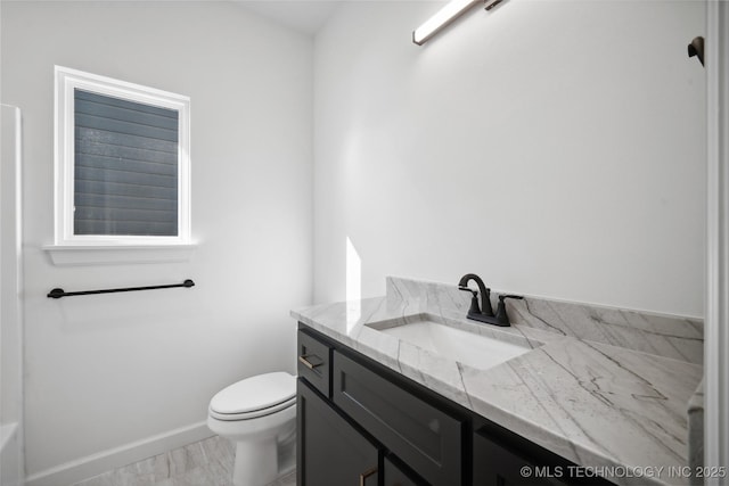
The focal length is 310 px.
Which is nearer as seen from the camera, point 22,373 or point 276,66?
point 22,373

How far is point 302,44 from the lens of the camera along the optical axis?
7.55 ft

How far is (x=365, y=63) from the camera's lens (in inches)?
70.4

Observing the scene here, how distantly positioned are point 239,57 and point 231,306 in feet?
5.39

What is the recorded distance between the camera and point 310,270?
7.77 feet

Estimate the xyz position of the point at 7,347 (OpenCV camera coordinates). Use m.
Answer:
(-1.60, 0.47, 1.39)

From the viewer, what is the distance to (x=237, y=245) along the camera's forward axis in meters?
2.04

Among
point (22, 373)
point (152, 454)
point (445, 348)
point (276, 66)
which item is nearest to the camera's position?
point (445, 348)

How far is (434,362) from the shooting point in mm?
743

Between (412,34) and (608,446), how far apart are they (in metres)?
1.62

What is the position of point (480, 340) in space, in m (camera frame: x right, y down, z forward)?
(0.39, 0.33, 1.04)

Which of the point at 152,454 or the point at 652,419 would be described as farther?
the point at 152,454

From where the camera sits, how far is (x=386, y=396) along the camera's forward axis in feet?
2.60

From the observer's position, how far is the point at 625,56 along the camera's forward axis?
843mm

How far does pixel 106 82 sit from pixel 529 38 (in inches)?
80.0

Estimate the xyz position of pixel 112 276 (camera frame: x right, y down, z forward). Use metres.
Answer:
(-1.35, 0.18, 1.67)

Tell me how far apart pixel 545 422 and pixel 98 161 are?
2.21 meters

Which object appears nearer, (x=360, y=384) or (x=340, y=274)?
(x=360, y=384)

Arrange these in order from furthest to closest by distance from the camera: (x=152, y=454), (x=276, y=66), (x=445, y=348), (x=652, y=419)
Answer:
(x=276, y=66) > (x=152, y=454) > (x=445, y=348) > (x=652, y=419)

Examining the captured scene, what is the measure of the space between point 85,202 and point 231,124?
35.6 inches

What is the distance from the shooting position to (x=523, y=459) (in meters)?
0.51

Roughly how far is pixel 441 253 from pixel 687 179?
78 cm

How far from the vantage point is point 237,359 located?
205 cm
